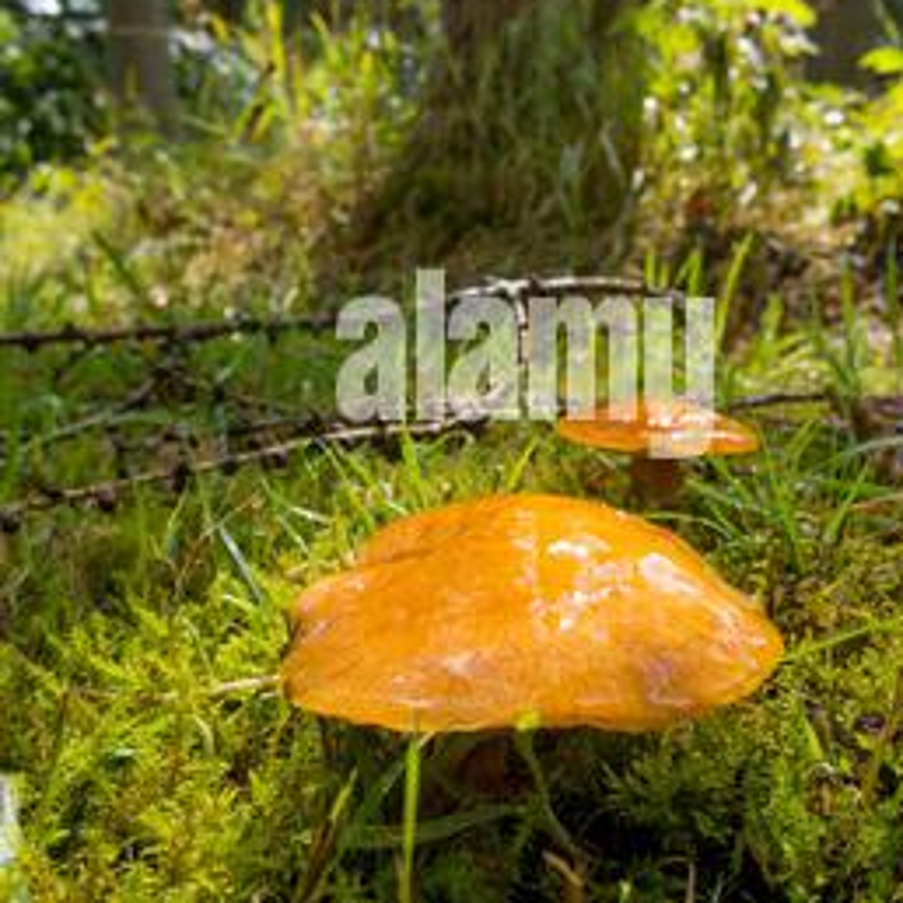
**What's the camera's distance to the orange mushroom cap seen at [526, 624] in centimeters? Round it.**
32

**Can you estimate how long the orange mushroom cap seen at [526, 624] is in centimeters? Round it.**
10

